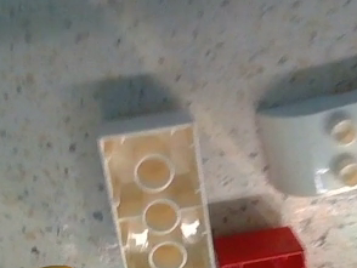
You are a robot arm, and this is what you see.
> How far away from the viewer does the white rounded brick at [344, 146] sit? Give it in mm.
Roughly 158 millimetres.
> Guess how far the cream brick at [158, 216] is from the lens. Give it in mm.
Its depth is about 162 millimetres.
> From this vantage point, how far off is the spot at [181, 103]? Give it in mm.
It's roughly 173 millimetres from the lens.
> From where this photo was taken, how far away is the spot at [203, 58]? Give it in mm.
It's roughly 169 millimetres from the lens.
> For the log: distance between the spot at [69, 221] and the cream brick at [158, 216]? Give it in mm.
Somewhere around 41 millimetres.
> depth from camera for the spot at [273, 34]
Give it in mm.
About 168 millimetres from the camera.
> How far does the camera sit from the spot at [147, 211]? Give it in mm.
161 millimetres from the camera.
